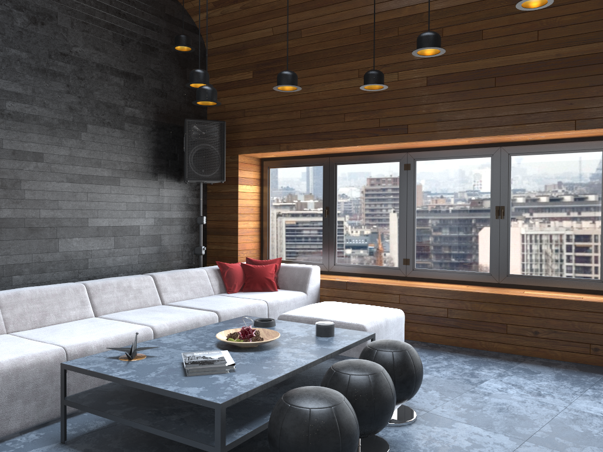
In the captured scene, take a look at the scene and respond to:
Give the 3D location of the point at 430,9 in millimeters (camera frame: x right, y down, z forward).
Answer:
(1241, -2067, 5012)

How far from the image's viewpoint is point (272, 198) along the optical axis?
6606mm

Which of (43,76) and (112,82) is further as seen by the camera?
(112,82)

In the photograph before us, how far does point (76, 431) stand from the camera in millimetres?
2954

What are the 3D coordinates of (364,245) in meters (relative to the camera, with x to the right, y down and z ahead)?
(0.71, 0.24, 5.94)

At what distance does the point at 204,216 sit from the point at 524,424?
13.1ft

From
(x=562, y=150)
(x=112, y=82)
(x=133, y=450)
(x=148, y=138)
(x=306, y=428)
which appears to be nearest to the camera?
(x=306, y=428)

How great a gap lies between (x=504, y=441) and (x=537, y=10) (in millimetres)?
3586

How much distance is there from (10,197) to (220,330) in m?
2.33

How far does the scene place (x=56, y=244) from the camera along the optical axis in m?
4.84

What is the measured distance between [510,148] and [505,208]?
585 mm

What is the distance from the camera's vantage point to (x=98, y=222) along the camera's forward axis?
17.1 ft

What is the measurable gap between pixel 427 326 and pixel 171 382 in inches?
126

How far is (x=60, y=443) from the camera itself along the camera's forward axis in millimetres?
2794

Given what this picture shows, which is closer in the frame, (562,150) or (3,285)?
(3,285)

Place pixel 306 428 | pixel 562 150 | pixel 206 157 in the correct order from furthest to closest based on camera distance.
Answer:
1. pixel 206 157
2. pixel 562 150
3. pixel 306 428

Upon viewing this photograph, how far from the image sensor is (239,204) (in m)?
6.32

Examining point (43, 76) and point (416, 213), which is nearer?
point (43, 76)

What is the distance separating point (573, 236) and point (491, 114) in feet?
4.48

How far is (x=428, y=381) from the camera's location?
3877mm

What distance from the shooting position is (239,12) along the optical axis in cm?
598

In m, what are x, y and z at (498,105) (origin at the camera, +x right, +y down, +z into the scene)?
(1.77, -1.08, 4.70)

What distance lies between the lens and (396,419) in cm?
309
